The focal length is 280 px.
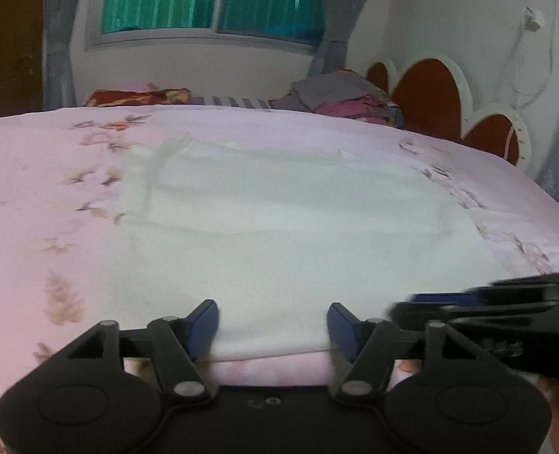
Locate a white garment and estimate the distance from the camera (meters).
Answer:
(280, 230), 0.231 meters

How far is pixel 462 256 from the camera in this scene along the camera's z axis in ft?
0.830

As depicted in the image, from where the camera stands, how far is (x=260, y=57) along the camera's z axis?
5.394 ft

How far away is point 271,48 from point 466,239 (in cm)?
183.3

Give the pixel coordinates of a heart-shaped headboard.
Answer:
(433, 93)

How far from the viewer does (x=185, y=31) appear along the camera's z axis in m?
1.427

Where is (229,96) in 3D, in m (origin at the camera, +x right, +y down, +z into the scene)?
(-0.330, -0.873, 1.741)

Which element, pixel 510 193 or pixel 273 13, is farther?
pixel 273 13

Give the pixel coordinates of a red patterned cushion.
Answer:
(135,96)

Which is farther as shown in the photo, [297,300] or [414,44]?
[414,44]

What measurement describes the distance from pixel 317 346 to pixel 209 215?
13.6cm

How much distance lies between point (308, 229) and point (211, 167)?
0.131m

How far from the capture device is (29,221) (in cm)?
17.8

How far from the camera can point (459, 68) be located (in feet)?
3.432

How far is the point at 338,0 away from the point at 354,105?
87.8cm

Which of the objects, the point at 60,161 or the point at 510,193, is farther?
the point at 510,193

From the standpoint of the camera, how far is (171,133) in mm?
366

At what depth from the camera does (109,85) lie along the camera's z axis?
1433 millimetres

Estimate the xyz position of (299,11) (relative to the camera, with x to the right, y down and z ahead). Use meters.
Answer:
(0.149, -1.497, 1.546)

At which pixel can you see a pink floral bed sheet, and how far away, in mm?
(32,210), 189 mm

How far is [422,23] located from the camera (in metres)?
1.266

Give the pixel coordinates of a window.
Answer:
(212, 9)
